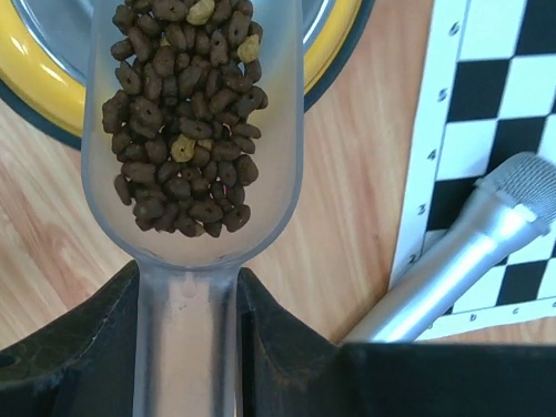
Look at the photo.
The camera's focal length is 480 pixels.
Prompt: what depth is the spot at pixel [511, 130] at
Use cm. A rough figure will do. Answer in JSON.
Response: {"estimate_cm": 33}

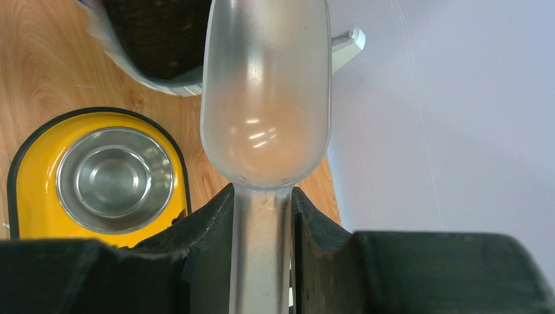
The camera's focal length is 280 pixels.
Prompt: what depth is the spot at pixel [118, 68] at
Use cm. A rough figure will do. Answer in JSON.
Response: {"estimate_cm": 42}

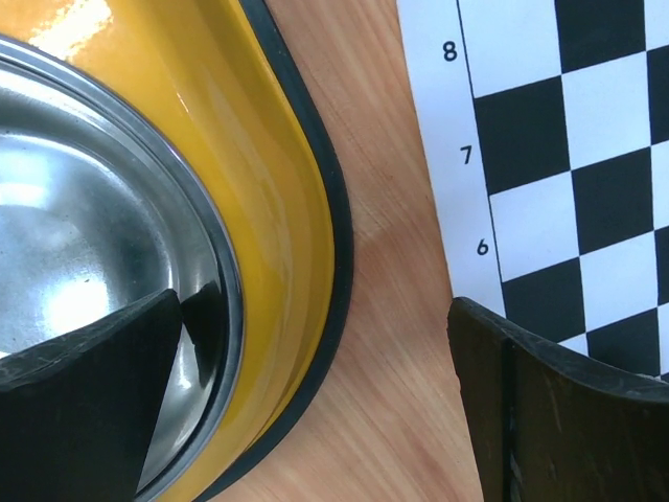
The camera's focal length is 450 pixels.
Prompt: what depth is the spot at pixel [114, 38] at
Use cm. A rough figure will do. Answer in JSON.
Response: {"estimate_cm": 12}

